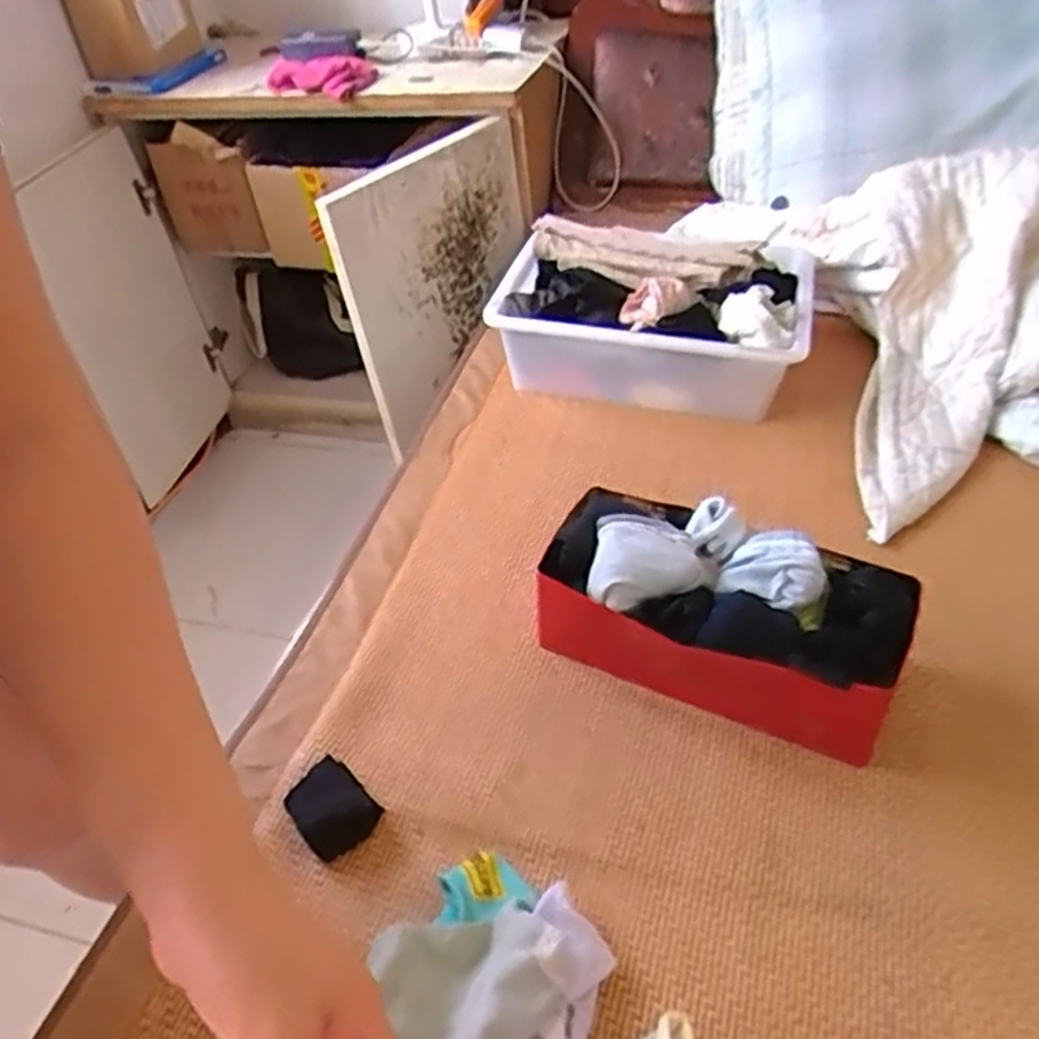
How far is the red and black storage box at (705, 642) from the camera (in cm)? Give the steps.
Endpoints: (545, 549), (898, 677)
Physical size ≈ 31.5 cm
Apparent size = √((898 − 545)² + (677 − 549)²) = 375 px
Focal length ≈ 810 px
Depth = focal length × physical size ÷ apparent size = 810 × 31.5 ÷ 375 = 68.0 cm
